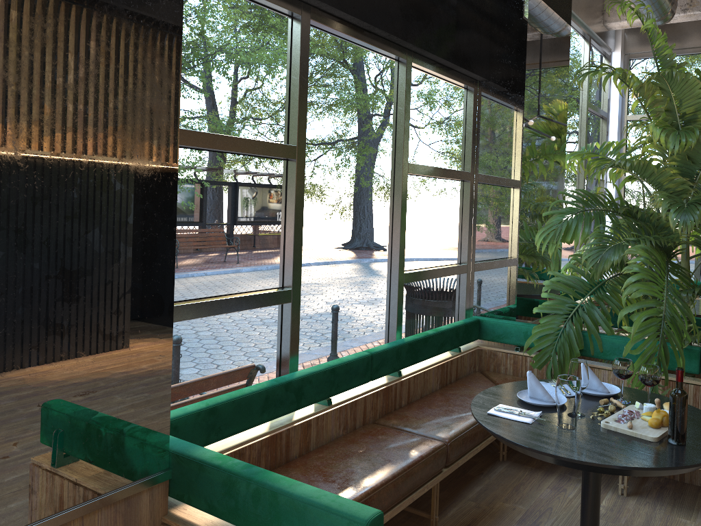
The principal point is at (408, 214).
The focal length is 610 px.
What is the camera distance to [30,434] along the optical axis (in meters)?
1.59

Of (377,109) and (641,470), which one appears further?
(377,109)

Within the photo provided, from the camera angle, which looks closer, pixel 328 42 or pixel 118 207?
pixel 118 207

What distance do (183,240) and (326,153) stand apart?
100 cm

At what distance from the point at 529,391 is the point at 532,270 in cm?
192

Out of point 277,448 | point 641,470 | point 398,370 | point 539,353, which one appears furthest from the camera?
point 539,353

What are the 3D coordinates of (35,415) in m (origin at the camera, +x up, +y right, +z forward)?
(-0.53, -0.98, 1.60)

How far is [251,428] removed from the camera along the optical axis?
2588mm

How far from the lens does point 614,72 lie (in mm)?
4397

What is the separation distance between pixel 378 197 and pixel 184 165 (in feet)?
4.60

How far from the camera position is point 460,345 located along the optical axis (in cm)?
424

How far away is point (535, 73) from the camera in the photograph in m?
4.63

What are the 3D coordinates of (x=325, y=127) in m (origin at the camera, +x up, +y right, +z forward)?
(0.46, -0.44, 3.23)

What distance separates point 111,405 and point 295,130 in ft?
5.14

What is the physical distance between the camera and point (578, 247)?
7.21 m

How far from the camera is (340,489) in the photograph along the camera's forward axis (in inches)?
99.0

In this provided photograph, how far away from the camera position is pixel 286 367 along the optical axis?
2.99 m

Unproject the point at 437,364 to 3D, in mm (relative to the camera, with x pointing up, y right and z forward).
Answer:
(-983, 194, 3993)

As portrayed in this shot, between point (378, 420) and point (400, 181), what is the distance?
1414mm

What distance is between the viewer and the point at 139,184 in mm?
1831

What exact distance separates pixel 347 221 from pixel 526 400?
1.35 m

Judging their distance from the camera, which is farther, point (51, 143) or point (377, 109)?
point (377, 109)

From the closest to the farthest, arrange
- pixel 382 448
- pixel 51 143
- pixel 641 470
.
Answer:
pixel 51 143 → pixel 641 470 → pixel 382 448
